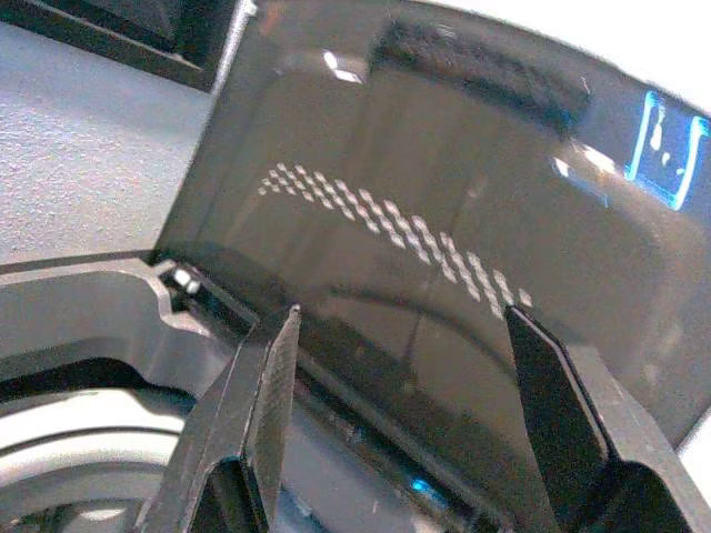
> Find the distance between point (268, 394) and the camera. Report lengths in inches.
It's about 3 in away.
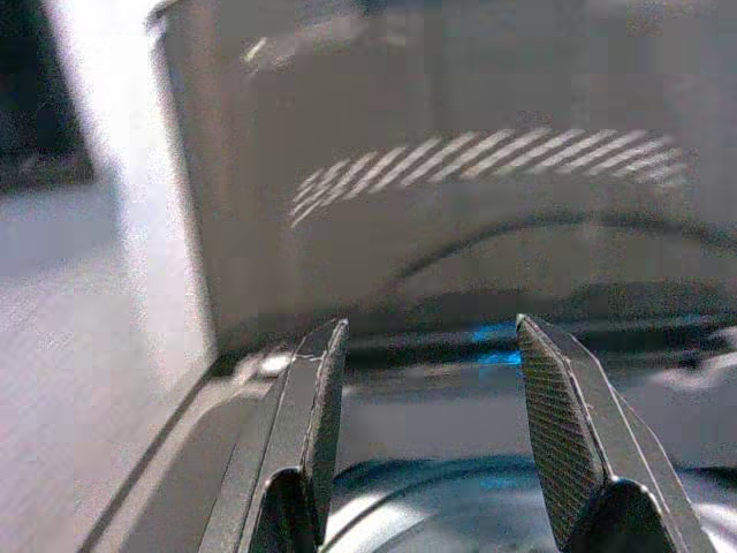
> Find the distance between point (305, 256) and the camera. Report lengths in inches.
It's about 14 in away.
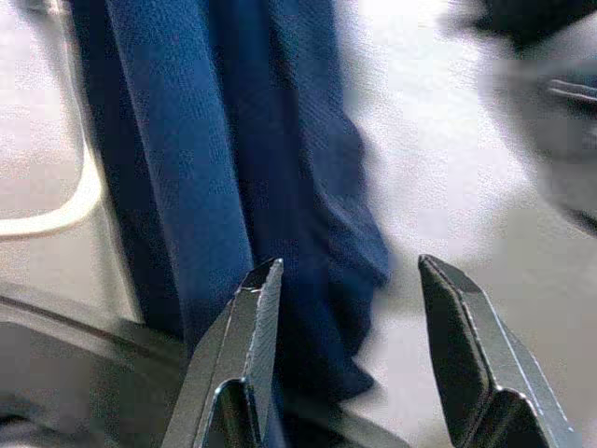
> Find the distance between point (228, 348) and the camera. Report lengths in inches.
It's about 3 in away.
